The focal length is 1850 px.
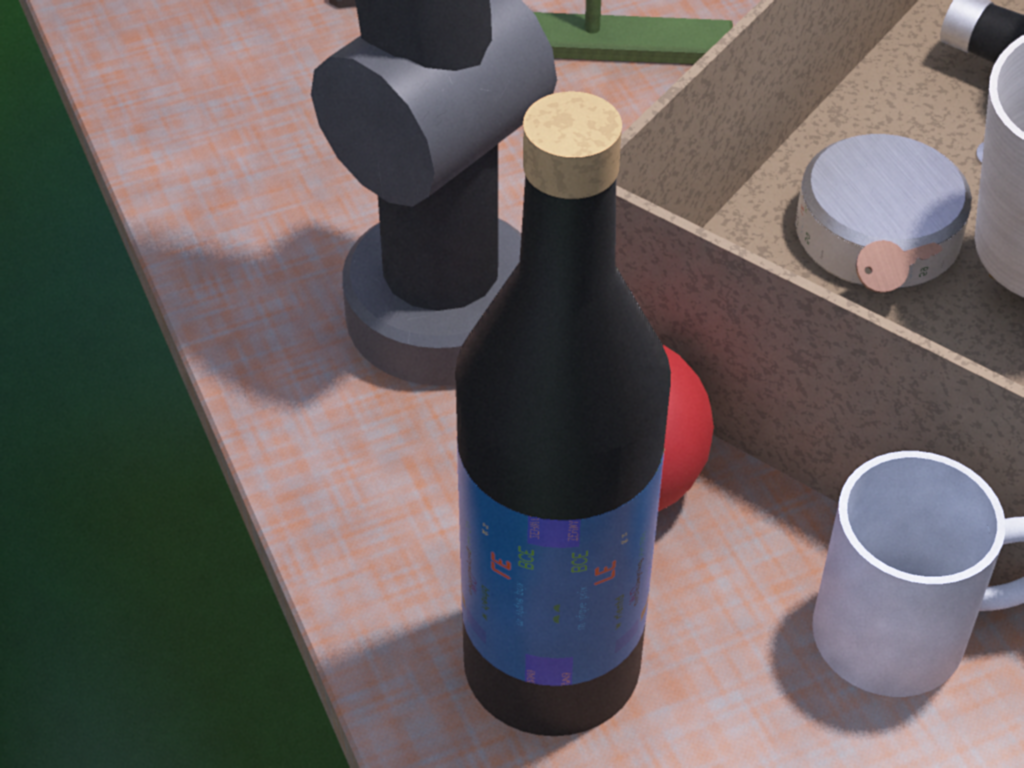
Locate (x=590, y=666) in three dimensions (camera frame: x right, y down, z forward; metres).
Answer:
(0.031, 0.111, 0.728)

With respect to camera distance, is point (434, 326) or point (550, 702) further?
point (434, 326)

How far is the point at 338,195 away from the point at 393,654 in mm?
287

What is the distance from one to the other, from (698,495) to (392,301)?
6.75 inches

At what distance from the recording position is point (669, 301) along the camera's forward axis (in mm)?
827

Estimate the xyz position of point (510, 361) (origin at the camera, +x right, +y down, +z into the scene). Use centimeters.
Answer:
(-0.1, -0.8, 61.6)

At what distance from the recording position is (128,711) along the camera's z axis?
169.8 centimetres

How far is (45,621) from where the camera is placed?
1762 millimetres

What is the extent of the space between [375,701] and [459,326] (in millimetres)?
188

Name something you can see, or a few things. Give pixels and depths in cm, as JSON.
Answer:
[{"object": "can", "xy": [882, 204], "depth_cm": 91.8}]

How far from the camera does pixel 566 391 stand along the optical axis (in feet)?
2.010

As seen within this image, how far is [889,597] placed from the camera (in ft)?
2.386

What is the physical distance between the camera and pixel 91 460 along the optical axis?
189.0cm

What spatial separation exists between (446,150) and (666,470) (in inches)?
6.50

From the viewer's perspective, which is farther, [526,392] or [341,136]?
[341,136]

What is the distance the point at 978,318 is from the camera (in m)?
0.915

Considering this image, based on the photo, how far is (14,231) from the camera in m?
2.107

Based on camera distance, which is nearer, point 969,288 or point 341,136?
point 341,136
